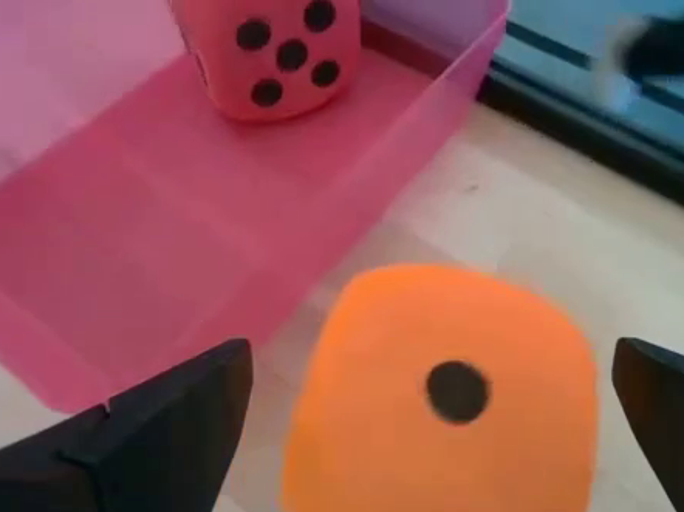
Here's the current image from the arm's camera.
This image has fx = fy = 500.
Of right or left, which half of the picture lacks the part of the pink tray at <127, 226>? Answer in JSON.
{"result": "right"}
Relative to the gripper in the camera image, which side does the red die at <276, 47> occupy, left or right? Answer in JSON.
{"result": "left"}
